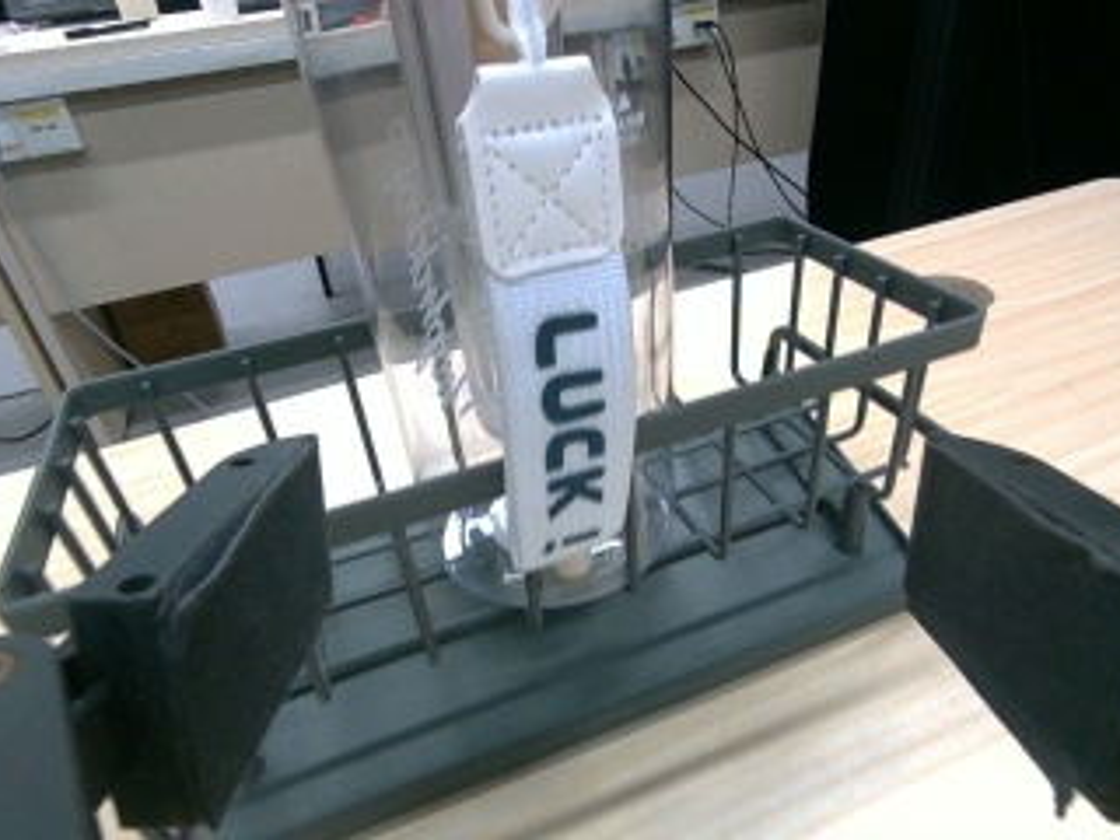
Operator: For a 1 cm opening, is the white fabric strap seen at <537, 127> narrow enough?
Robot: No
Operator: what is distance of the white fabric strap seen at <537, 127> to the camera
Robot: About 117 mm from the camera.
